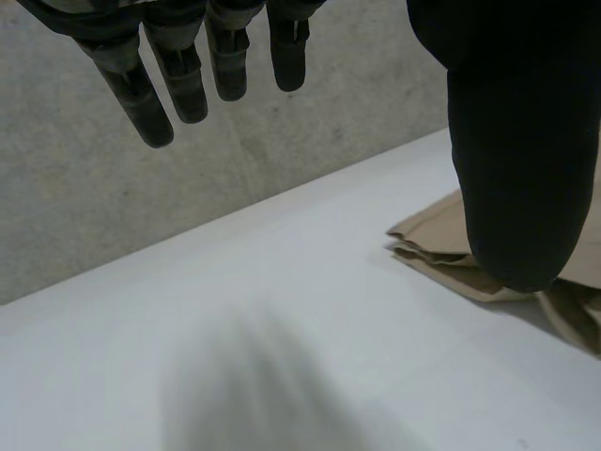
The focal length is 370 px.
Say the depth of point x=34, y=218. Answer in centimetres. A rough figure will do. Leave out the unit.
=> 58
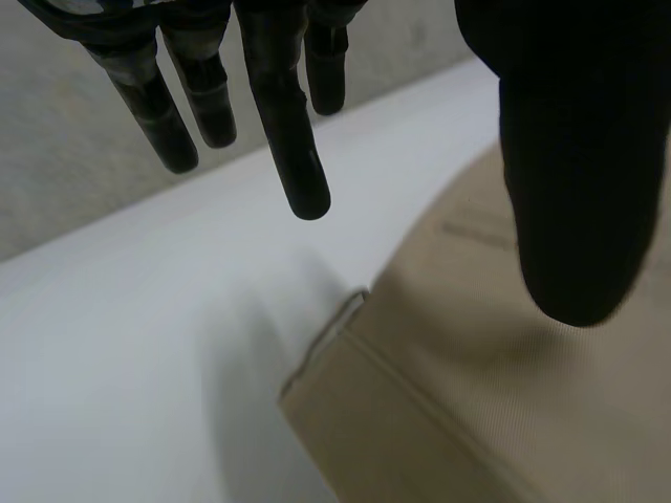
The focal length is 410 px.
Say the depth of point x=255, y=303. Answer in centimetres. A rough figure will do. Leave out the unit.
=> 35
